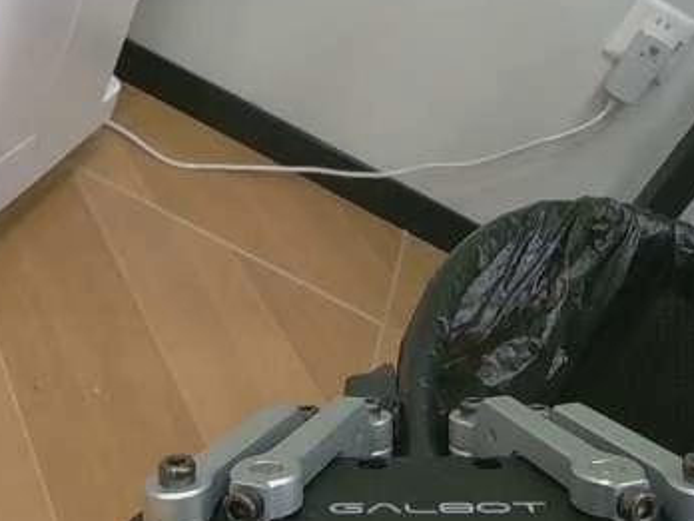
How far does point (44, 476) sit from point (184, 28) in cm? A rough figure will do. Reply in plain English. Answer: Just about 64cm.
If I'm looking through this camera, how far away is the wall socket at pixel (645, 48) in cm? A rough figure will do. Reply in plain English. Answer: It's about 91cm away.
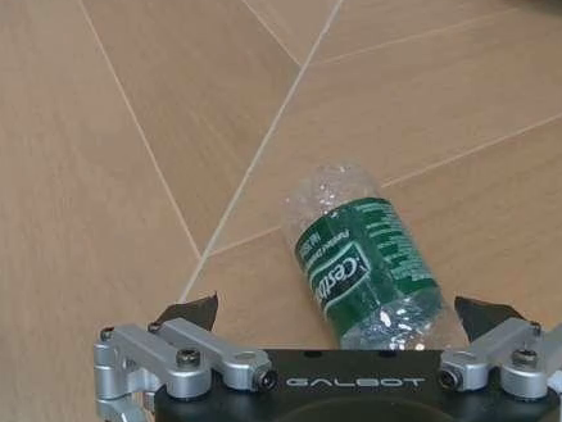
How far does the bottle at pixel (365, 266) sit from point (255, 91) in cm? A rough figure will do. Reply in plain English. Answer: Just about 21cm.
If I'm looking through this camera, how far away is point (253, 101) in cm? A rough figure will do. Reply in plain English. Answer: It's about 38cm away.
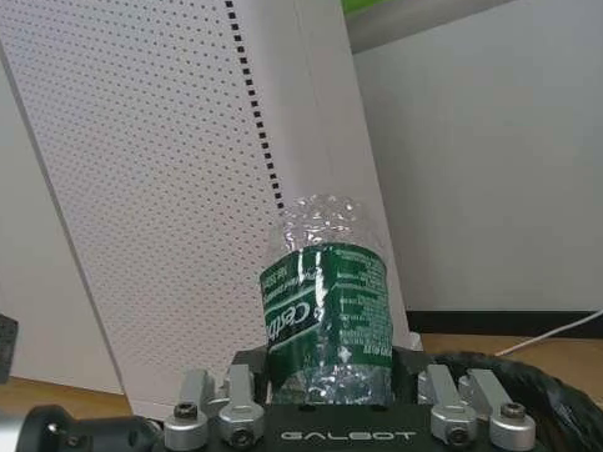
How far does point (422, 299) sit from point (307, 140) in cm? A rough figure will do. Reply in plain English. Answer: Just about 64cm.
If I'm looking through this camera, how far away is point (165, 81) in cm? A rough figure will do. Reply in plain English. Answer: It's about 71cm away.
